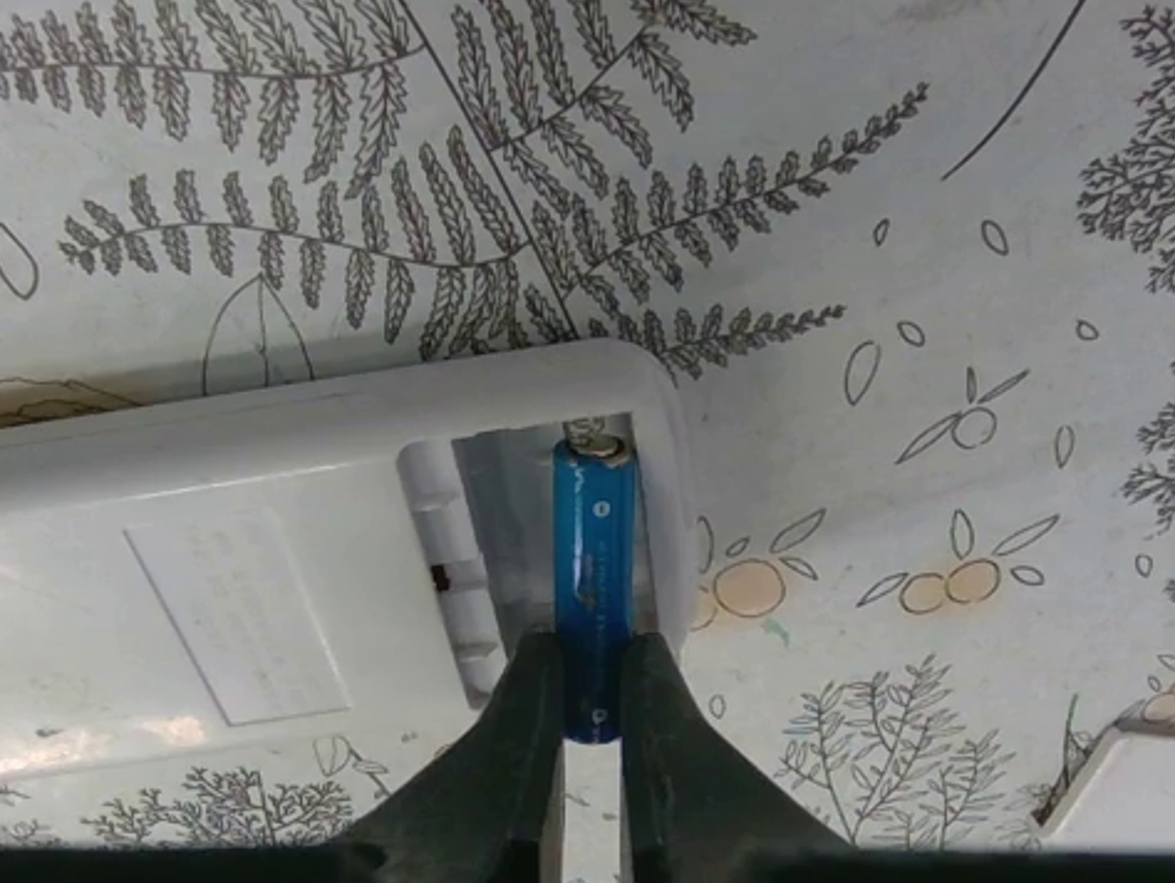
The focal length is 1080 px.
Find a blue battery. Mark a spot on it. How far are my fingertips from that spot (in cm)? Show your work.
Where the fingertips would meet: at (594, 653), depth: about 14.9 cm
Blue battery: at (593, 460), depth: about 13.0 cm
Forward = object depth - fingertip depth = 13.0 - 14.9 = -1.9 cm
Right of the fingertips: about 0.0 cm
Down from the fingertips: about -2.6 cm
Total distance = sqrt(forward^2 + right^2 + down^2) = sqrt((-1.9)^2 + 0.0^2 + (-2.6)^2) = 3.2 cm
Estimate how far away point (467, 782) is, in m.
0.091
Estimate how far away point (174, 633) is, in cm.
14.0
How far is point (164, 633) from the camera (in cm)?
14.0
